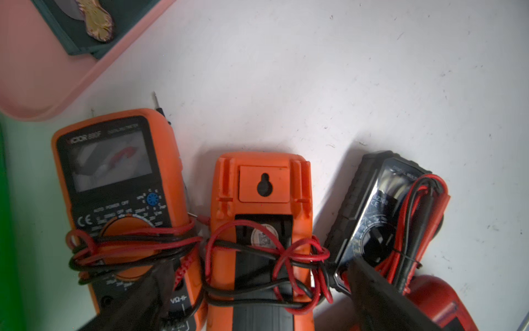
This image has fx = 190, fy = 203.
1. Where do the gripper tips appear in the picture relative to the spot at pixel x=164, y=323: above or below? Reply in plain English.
In the picture, the gripper tips are above the spot at pixel x=164, y=323.
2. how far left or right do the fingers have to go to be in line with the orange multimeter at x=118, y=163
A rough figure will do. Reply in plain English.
The horizontal offset in the image from the tool tip to the orange multimeter at x=118, y=163 is 10 centimetres to the left.
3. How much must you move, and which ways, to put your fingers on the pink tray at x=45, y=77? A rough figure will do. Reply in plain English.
The gripper-frame move from the fingertips to the pink tray at x=45, y=77 is 20 centimetres to the left, 8 centimetres up and 13 centimetres forward.
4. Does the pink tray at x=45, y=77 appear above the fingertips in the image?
Yes.
